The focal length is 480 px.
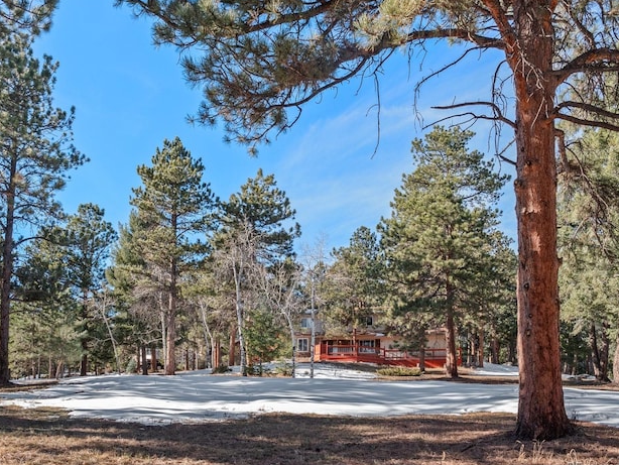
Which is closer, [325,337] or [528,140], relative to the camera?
[528,140]

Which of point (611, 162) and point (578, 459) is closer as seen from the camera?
point (578, 459)

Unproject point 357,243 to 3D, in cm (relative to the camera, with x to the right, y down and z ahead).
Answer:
(338, 79, 3353)

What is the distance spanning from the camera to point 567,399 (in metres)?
8.65

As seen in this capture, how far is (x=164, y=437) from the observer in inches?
217

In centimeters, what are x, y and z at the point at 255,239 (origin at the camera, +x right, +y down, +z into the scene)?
(-234, 31, 2062)

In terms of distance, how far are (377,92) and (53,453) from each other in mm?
4922

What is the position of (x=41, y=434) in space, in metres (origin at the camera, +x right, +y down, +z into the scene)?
(-3.07, 2.32, 5.45)

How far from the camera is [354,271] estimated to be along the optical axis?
91.2ft

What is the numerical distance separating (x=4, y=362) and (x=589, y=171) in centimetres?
1562

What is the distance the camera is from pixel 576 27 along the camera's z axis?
5862mm

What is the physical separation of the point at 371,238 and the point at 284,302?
13.9 meters

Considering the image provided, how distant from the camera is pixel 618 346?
1637 centimetres

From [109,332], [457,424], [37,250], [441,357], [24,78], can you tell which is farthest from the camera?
[441,357]

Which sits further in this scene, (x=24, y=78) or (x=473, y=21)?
(x=24, y=78)

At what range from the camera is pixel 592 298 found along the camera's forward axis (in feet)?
49.5

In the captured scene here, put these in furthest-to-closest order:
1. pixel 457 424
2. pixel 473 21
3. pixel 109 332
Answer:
pixel 109 332
pixel 457 424
pixel 473 21

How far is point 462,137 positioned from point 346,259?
1210 centimetres

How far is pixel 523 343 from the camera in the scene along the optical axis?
4.82 meters

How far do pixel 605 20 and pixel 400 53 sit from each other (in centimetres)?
263

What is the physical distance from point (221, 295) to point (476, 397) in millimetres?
13846

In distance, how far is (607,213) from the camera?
6.30 metres

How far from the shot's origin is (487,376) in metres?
22.0
